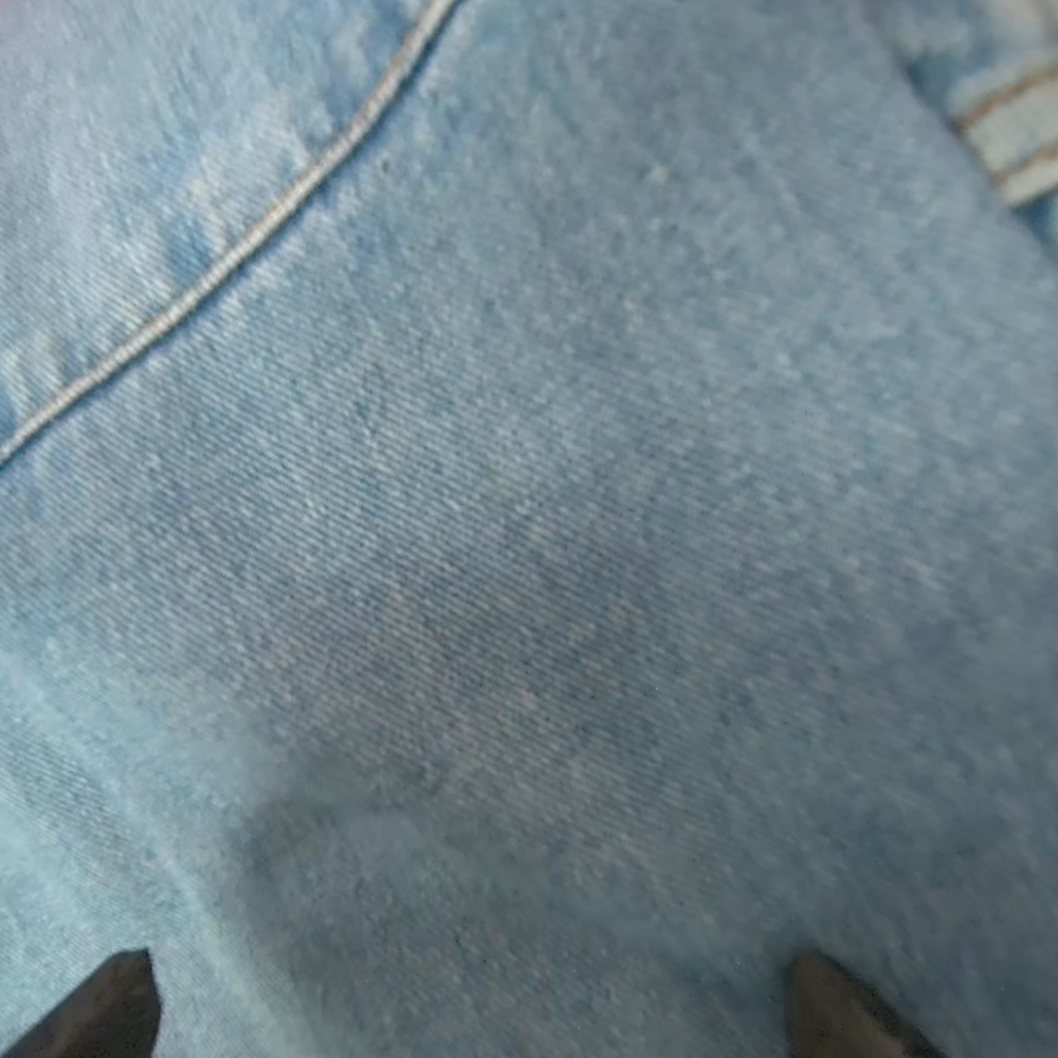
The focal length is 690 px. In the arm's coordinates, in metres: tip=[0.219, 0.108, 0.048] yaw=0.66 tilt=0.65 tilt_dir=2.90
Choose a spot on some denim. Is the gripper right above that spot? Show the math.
Denim: pixel (503, 522)
Going straight down, the gripper lands at: (486, 963)
Offset right in the picture ≈ 0.005 m
Offset up in the picture ≈ 0.059 m
Picture right, in the arm's axes = (cos(yaw), sin(yaw)) = (cos(0.66), sin(0.66)) = (0.790, 0.613)
Picture up, in the arm's axes = (-sin(yaw), cos(yaw)) = (-0.613, 0.790)
Move = offset right × picture right + offset up × picture up = 0.005 × (0.790, 0.613) + 0.059 × (-0.613, 0.790) = (-0.032, 0.050) m
Target = tip + move = (0.219, 0.108) + (-0.032, 0.050) = (0.187, 0.158) m
Length of the move = √((-0.032)² + 0.050²) = 0.059 m
Lined up (within 0.02 m)? 0.059 ≥ 0.02, so no
